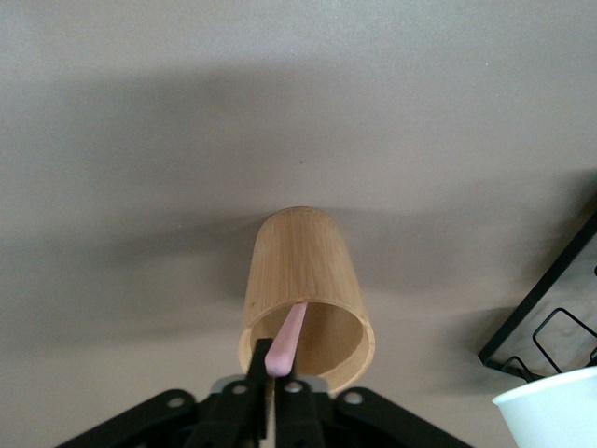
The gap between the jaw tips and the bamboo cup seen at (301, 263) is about 77 mm.
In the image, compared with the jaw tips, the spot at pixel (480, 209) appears higher.
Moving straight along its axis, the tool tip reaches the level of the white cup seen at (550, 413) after 93 mm.
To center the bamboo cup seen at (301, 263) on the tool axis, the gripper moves 12 mm right and 27 mm up.
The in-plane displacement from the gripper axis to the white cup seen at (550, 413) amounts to 199 mm right and 93 mm down.
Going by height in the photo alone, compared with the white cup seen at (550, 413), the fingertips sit higher.
